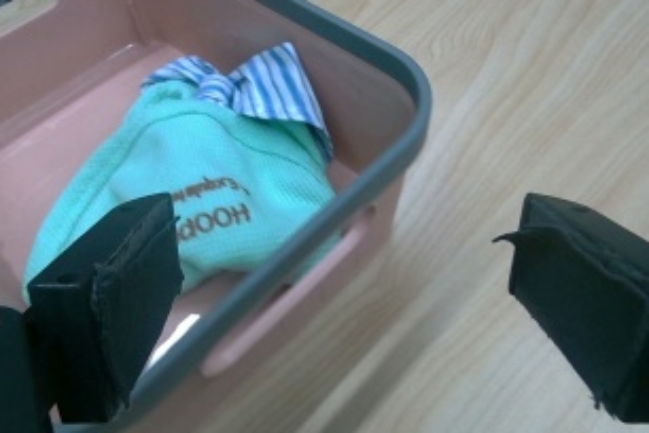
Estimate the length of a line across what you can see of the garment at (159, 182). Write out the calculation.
Real size ≈ 15.6 cm
Endpoints: (44, 219), (325, 129)
Apparent size = √((325 − 44)² + (219 − 129)²) = 295 px
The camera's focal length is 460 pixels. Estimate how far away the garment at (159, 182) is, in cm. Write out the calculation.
Depth = focal length × real size / apparent size = 460 × 15.6 / 295 = 24.3 cm
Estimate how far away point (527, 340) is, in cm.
21.2
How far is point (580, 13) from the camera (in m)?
0.33
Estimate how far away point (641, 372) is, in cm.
7.1
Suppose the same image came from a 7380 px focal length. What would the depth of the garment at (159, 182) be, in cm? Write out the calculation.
Depth = focal length × real size / apparent size = 7380 × 15.6 / 295 = 390.3 cm
